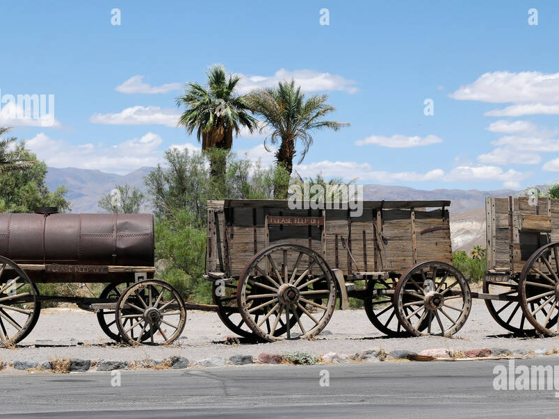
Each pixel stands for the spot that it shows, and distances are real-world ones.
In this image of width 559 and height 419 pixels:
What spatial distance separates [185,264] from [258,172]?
13998 mm

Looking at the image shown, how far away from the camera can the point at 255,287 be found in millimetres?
19859

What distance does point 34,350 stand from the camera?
17888 mm

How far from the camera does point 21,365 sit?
52.3ft

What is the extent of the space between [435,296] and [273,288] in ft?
11.5

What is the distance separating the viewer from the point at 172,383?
45.6 feet

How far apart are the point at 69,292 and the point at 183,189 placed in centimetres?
1901

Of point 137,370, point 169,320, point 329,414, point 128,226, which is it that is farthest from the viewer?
point 169,320

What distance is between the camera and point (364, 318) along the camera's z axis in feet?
98.8

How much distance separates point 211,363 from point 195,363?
11.2 inches

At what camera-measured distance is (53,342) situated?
796 inches

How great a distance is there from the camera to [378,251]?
20173mm

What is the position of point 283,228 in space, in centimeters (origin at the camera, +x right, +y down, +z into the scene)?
(8, 40, 1969)

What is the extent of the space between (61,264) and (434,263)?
768cm

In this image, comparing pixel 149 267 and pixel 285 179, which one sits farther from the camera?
pixel 285 179

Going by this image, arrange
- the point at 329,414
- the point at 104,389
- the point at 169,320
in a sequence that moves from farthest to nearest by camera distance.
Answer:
1. the point at 169,320
2. the point at 104,389
3. the point at 329,414

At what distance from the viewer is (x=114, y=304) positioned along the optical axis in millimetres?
18985

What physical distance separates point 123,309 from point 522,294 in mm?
8307

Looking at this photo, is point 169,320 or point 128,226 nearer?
point 128,226

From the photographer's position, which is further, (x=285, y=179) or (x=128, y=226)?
(x=285, y=179)

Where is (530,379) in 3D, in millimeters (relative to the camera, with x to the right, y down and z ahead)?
(3726, 2523, 13987)

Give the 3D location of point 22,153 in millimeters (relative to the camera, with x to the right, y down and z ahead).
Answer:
(-16679, -3650, 63036)

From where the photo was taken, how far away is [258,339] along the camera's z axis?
1968 centimetres
